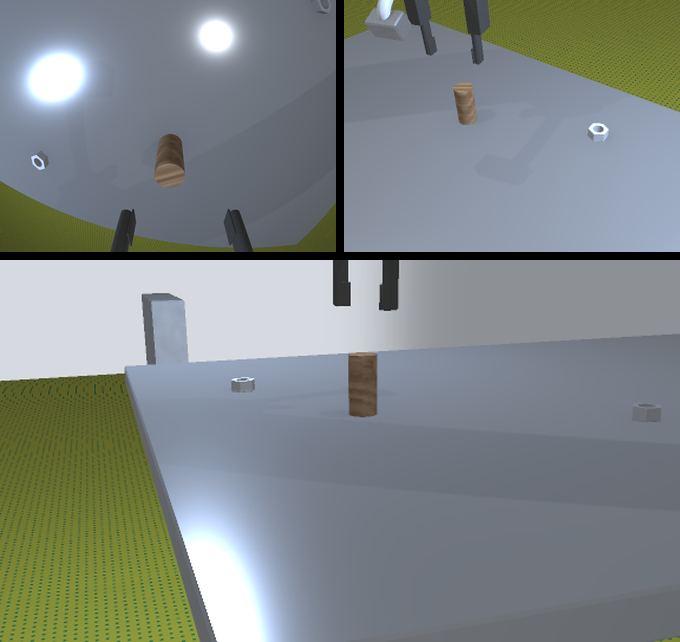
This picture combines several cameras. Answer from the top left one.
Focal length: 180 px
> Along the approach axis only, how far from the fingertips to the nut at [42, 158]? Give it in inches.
3.9 inches
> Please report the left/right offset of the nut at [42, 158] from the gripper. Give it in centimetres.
Left: 20.4 centimetres
